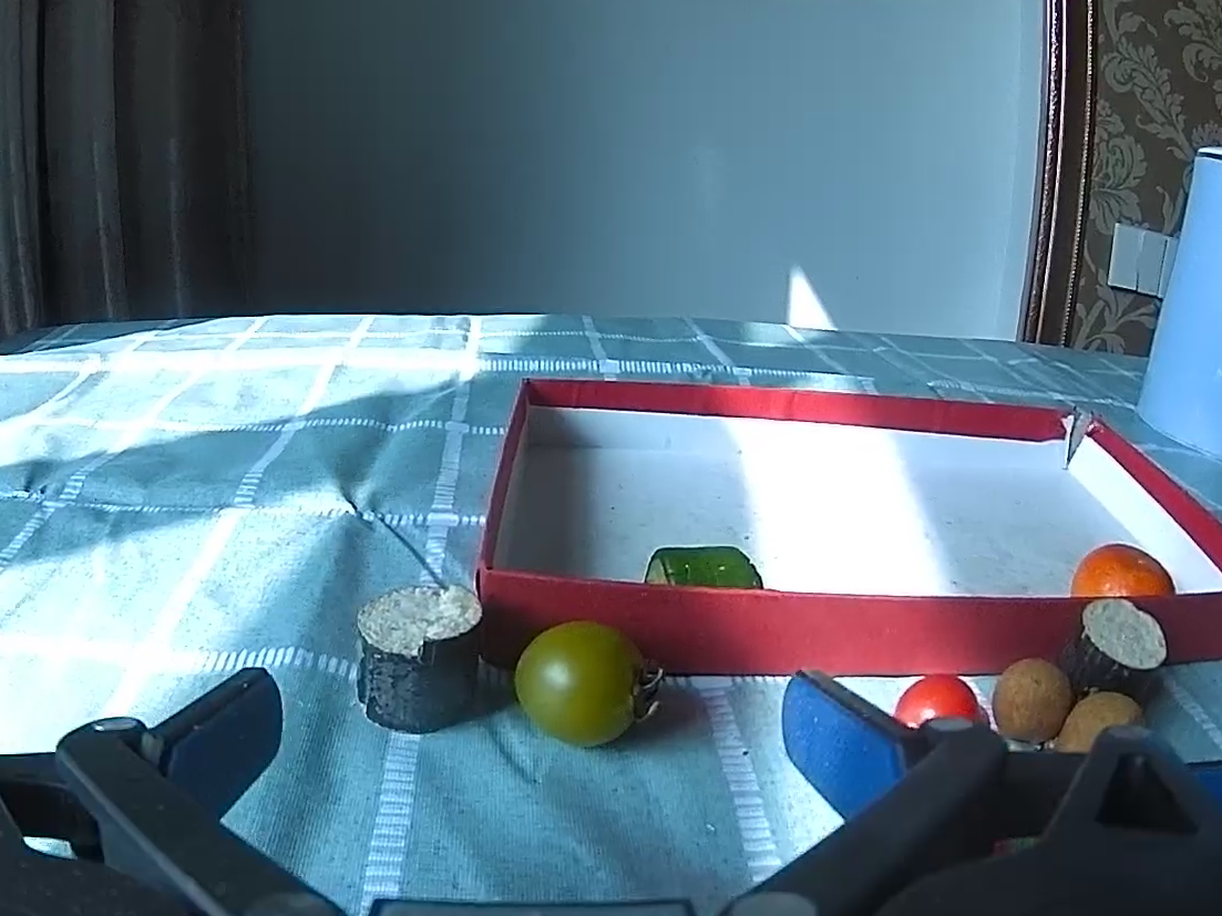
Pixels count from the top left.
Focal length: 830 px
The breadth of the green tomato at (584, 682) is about 3.3 centimetres.
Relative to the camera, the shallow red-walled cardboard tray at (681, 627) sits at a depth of 23.7 centimetres.
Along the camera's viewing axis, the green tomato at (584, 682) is 20.8 centimetres out.
